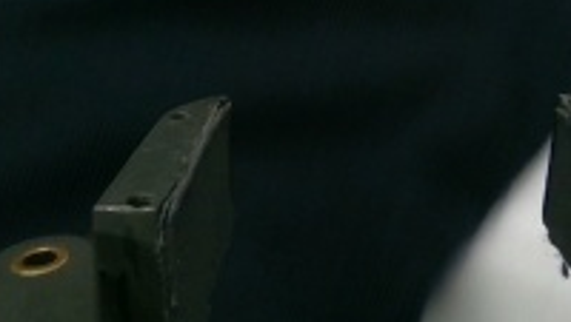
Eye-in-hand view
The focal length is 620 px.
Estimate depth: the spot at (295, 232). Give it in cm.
Roughly 18.1 cm.
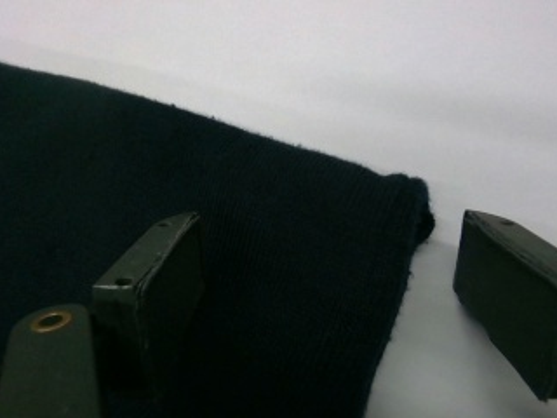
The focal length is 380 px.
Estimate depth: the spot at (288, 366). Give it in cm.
Roughly 7.8 cm.
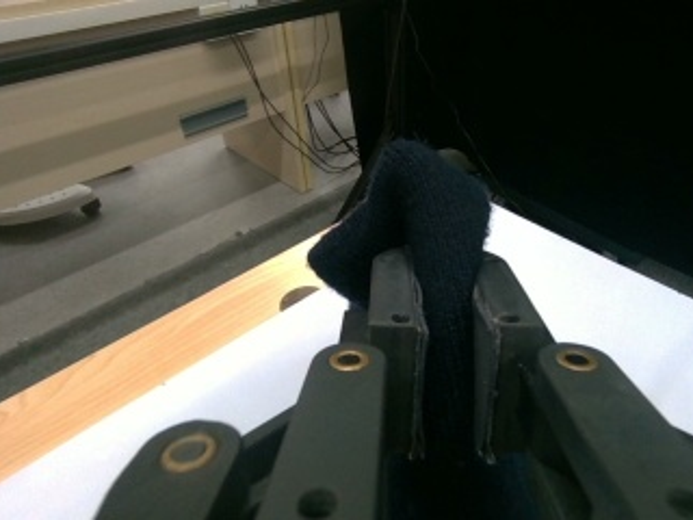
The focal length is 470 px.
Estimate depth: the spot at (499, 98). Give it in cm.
Roughly 105.7 cm.
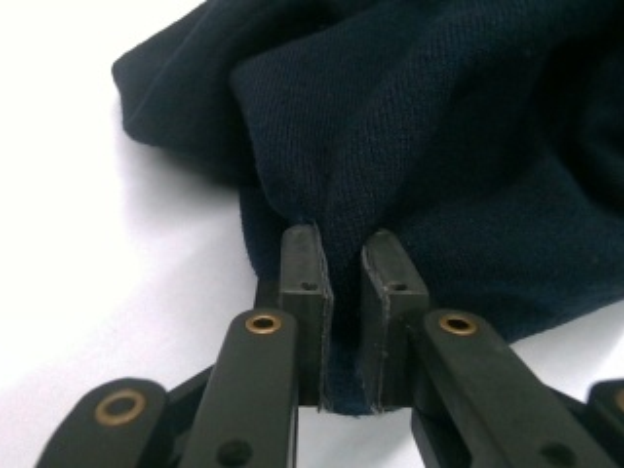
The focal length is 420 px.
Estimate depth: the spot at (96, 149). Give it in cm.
Roughly 20.8 cm.
